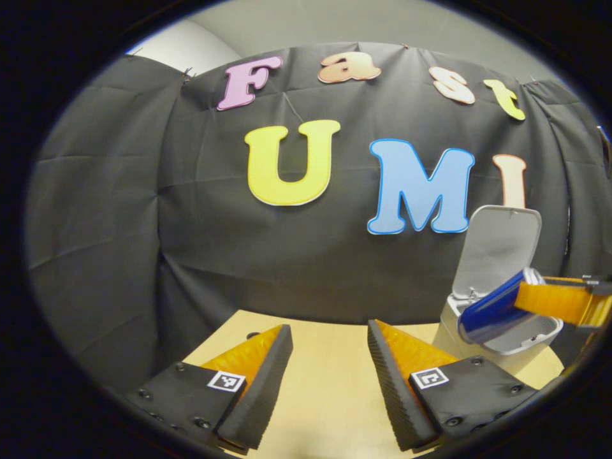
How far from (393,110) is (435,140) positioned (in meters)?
0.185

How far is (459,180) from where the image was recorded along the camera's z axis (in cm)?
49.2

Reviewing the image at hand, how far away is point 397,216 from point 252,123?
2.061ft

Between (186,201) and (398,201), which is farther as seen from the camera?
(186,201)

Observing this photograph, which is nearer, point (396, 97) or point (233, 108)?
point (396, 97)

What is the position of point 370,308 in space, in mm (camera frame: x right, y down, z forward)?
(209, 298, 603)

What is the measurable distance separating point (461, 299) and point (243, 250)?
64.5cm

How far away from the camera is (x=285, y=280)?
0.659m

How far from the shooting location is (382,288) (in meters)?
0.584

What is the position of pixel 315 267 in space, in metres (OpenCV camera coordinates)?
(0.028, 0.135, 0.629)

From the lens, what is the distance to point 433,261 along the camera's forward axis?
534 mm

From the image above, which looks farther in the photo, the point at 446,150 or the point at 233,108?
the point at 233,108

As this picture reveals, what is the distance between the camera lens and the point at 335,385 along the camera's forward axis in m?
0.358

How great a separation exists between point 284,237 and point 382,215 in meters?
0.311

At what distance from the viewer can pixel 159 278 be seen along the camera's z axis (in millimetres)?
740

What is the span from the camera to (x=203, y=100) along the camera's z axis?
69.6 centimetres

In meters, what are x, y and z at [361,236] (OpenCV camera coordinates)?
(0.162, 0.024, 0.585)

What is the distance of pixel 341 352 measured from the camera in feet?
1.637

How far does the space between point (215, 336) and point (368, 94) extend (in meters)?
1.086

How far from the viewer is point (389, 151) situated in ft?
1.784

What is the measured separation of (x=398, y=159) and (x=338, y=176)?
0.196 metres
